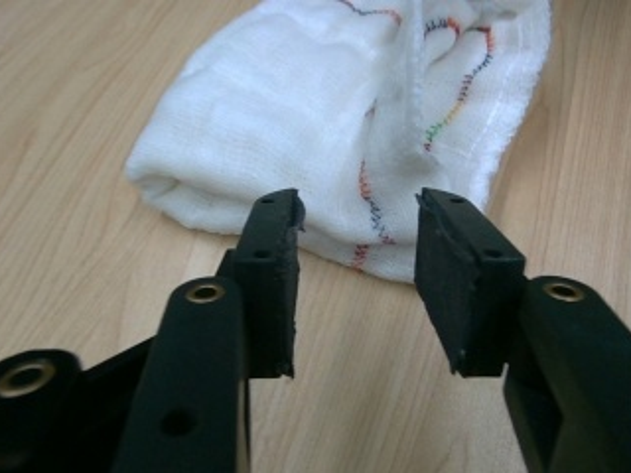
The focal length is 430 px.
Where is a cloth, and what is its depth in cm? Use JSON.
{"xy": [351, 101], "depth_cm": 16.4}
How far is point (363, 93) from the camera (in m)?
0.166
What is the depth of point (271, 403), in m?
0.142
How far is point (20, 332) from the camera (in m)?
0.164
